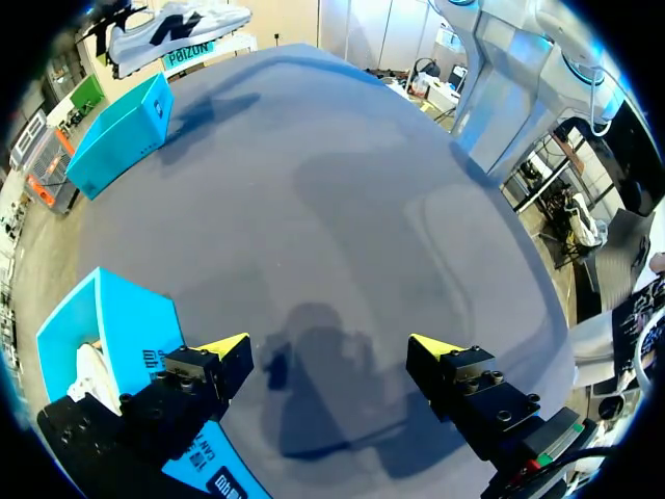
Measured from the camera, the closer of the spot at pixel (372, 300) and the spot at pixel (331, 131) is the spot at pixel (372, 300).
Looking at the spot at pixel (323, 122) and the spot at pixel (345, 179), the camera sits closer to the spot at pixel (345, 179).
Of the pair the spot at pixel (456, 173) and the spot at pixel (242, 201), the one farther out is the spot at pixel (456, 173).
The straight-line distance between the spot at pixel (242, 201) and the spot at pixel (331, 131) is nine inches.
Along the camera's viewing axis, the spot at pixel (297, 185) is thirteen inches out.
